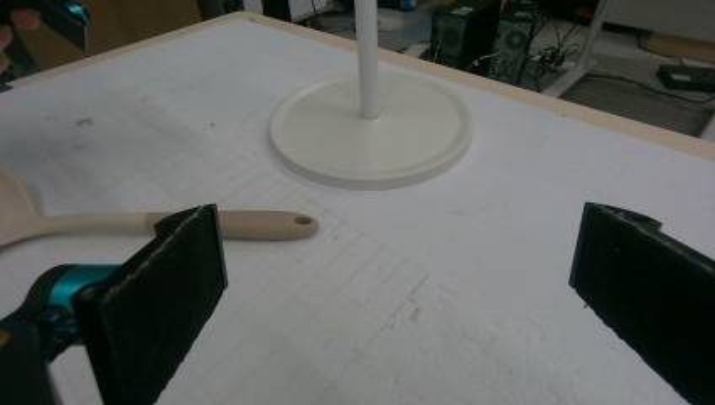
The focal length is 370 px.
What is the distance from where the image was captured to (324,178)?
1.029ft

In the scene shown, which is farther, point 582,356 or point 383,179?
point 383,179

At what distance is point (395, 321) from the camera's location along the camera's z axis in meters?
0.22

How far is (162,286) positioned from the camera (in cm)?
6.5

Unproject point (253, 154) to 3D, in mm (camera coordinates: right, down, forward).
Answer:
(-100, -48, 357)

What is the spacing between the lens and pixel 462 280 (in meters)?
0.24

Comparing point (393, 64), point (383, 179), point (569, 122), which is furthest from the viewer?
point (393, 64)

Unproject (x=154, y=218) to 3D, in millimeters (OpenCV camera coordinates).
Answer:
(-155, 11, 280)

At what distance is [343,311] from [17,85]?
583mm

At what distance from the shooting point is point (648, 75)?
1764 millimetres

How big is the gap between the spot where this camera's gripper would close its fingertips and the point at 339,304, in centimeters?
13.1

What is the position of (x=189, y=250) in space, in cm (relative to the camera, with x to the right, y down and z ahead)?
(-3.4, 1.0, 7.4)

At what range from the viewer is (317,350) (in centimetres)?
20.9

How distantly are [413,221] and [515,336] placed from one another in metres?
0.10

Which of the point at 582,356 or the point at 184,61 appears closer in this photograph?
the point at 582,356

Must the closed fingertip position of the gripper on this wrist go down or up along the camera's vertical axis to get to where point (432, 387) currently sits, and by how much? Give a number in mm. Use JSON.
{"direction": "down", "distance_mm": 88}

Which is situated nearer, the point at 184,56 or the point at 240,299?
the point at 240,299

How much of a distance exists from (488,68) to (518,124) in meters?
1.39

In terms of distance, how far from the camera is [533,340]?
20.6cm

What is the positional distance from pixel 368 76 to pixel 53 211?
0.30 m

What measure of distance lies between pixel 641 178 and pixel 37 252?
0.48m

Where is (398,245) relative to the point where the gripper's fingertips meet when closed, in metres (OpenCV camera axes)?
(0.022, 0.022, 0.151)

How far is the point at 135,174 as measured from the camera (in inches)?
13.44

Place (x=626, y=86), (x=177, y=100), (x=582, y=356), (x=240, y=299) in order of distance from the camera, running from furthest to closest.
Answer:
(x=626, y=86) → (x=177, y=100) → (x=240, y=299) → (x=582, y=356)

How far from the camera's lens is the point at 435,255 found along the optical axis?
25.4 centimetres

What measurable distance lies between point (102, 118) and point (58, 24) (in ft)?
0.52

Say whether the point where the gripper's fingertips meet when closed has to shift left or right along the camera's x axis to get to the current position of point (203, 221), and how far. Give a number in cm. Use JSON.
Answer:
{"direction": "left", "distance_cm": 4.3}
